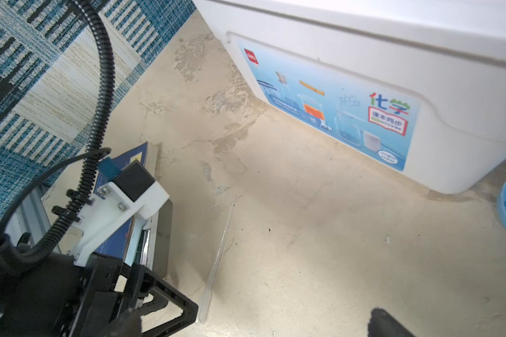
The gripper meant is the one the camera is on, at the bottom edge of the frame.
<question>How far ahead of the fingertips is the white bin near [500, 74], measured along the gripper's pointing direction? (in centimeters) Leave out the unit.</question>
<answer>4.5</answer>
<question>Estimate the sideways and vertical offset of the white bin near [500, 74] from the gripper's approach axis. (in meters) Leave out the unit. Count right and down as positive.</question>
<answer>0.104, -0.085</answer>
